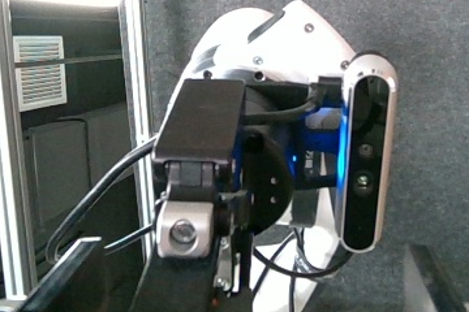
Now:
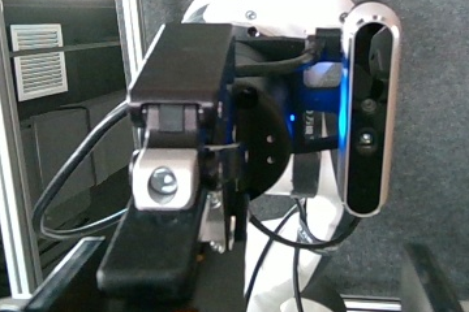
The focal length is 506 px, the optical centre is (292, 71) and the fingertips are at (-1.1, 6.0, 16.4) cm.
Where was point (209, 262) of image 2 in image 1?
[222, 305]
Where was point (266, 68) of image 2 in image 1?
[272, 117]
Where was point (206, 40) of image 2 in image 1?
[221, 99]
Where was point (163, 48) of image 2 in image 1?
[182, 107]
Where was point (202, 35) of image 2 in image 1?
[217, 93]
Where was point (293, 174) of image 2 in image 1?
[293, 206]
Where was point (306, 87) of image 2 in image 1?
[308, 129]
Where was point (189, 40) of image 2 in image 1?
[205, 98]
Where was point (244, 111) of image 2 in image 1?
[250, 155]
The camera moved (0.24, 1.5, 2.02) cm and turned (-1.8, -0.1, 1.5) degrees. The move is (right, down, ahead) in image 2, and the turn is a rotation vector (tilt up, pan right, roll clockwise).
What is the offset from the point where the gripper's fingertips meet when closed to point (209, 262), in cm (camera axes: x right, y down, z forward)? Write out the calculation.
Same point in image 1: (222, 305)
Lens distortion: small
Corrected for the turn = (222, 305) rotated by (1.8, 0.1, -1.5) degrees = (230, 288)
Parallax in y = 288 - 262 = 26 px
Pixels from centre = 288 - 71 = 217 px
Depth = (focal length · move down - pixels from centre · move ahead) / parallax = (506 · 1.5 - 217 · 2.02) / 26 = (759 - 438.34) / 26 = 320.66 / 26 = 12.3 cm
Right of the camera = (x - centre x) · depth / focal length = (209 - 292) · 12.3 / 506 = -2.0 cm
Down from the camera = (y - centre y) · depth / focal length = (262 - 71) · 12.3 / 506 = 4.6 cm
From the fingertips = (right, down, depth) - fingertips = (-2.0, 4.6, 12.3) - (-1.1, 6.0, 16.4) = (-0.9, -1.4, -4.1) cm
If I closed now, would that point be between the fingertips? maybe
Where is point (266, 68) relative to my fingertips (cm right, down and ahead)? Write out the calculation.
Same point in image 1: (272, 117)
Lens distortion: small
Corrected for the turn = (272, 117) rotated by (1.8, 0.1, -1.5) degrees = (274, 102)
Parallax in y = 102 - 68 = 34 px
Pixels from centre = 102 - 71 = 31 px
Depth = (focal length · move down - pixels from centre · move ahead) / parallax = (506 · 1.5 - 31 · 2.02) / 34 = (759 - 62.62) / 34 = 696.38 / 34 = 20.5 cm
Right of the camera = (x - centre x) · depth / focal length = (266 - 292) · 20.5 / 506 = -1.1 cm
Down from the camera = (y - centre y) · depth / focal length = (68 - 71) · 20.5 / 506 = -0.1 cm
From the fingertips = (right, down, depth) - fingertips = (-1.1, -0.1, 20.5) - (-1.1, 6.0, 16.4) = (0.0, -6.1, 4.1) cm
If I closed now, would that point be between the fingertips? no
